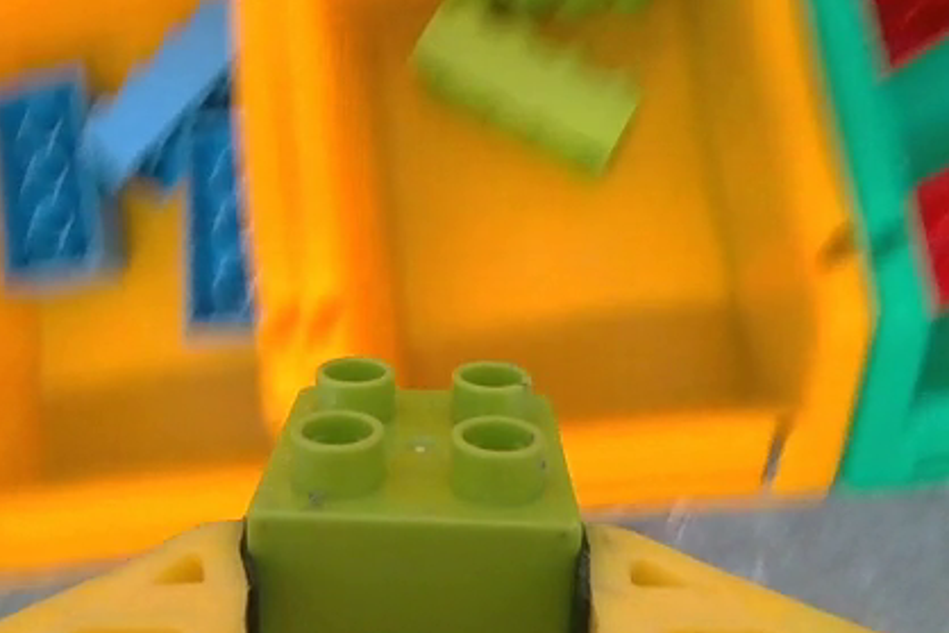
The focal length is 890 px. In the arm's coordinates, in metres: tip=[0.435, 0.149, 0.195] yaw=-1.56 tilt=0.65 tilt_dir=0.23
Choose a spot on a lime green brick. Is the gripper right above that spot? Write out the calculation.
Lime green brick: pixel (414, 556)
Going straight down, the gripper lands at: (430, 575)
Offset right in the picture ≈ 0.000 m
Offset up in the picture ≈ 0.004 m
Picture right, in the arm's axes = (cos(yaw), sin(yaw)) = (cos(-1.56), sin(-1.56)) = (0.011, -1.000)
Picture up, in the arm's axes = (-sin(yaw), cos(yaw)) = (1.000, 0.011)
Move = offset right · picture right + offset up · picture up = 0.000 · (0.011, -1.000) + 0.004 · (1.000, 0.011) = (0.004, 0.000) m
Target = tip + move = (0.435, 0.149) + (0.004, 0.000) = (0.439, 0.149) m
Length of the move = √(0.004² + 0.000²) = 0.004 m
Lined up (within 0.02 m)? 0.004 < 0.02, so yes
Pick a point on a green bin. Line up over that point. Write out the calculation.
Green bin: pixel (886, 389)
Going straight down, the gripper lands at: (430, 575)
Offset right in the picture ≈ 0.084 m
Offset up in the picture ≈ 0.021 m
Picture right, in the arm's axes = (cos(yaw), sin(yaw)) = (cos(-1.56), sin(-1.56)) = (0.011, -1.000)
Picture up, in the arm's axes = (-sin(yaw), cos(yaw)) = (1.000, 0.011)
Move = offset right · picture right + offset up · picture up = 0.084 · (0.011, -1.000) + 0.021 · (1.000, 0.011) = (0.022, -0.084) m
Target = tip + move = (0.435, 0.149) + (0.022, -0.084) = (0.457, 0.065) m
Length of the move = √(0.022² + (-0.084)²) = 0.087 m
Lined up to begin with (within 0.02 m)? 0.087 ≥ 0.02, so no
